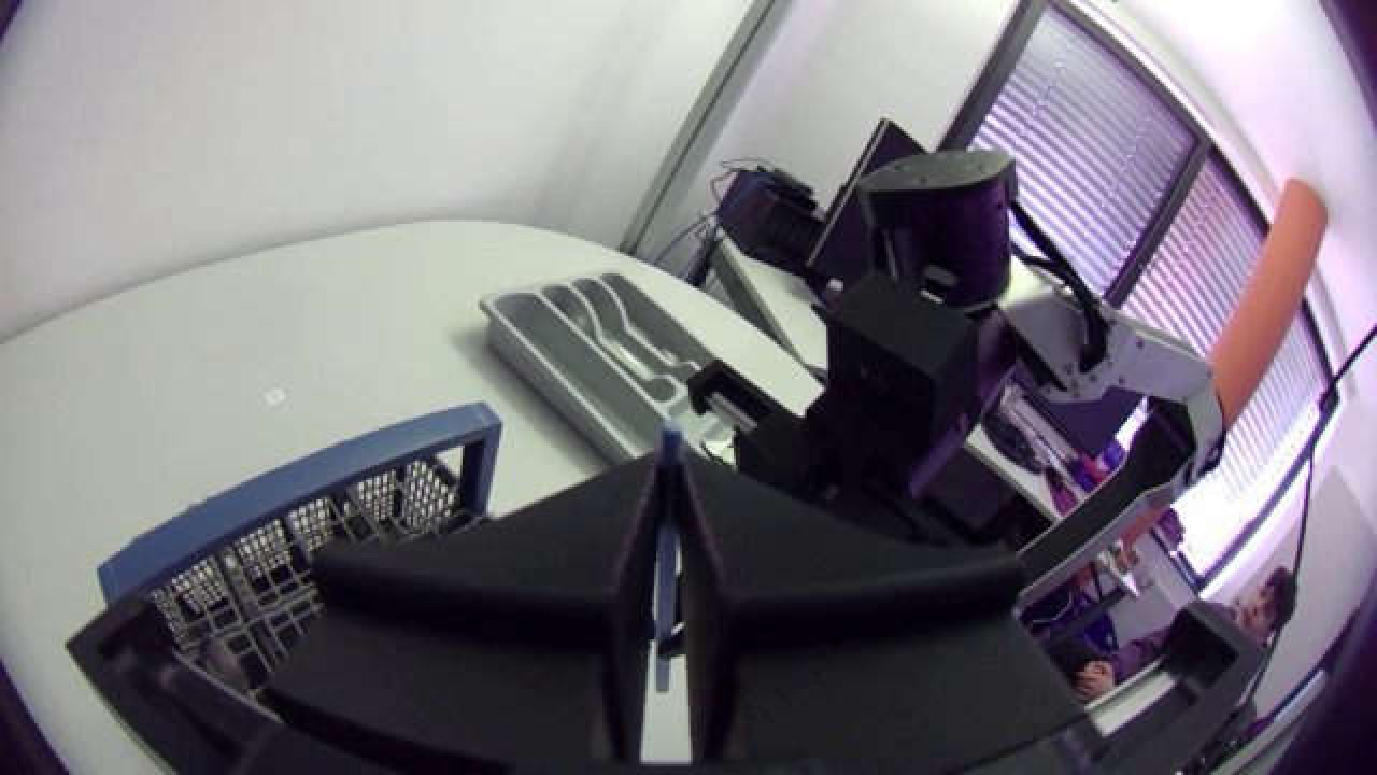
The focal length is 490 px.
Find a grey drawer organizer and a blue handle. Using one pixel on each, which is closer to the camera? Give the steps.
Grey drawer organizer: pixel (609, 379), depth ~ 58.0 cm
Blue handle: pixel (379, 455), depth ~ 16.4 cm
Compare the depths: 16.4 < 58.0
Answer: blue handle
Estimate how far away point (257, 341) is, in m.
0.385
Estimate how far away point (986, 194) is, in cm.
16.0
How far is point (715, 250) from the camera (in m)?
1.479
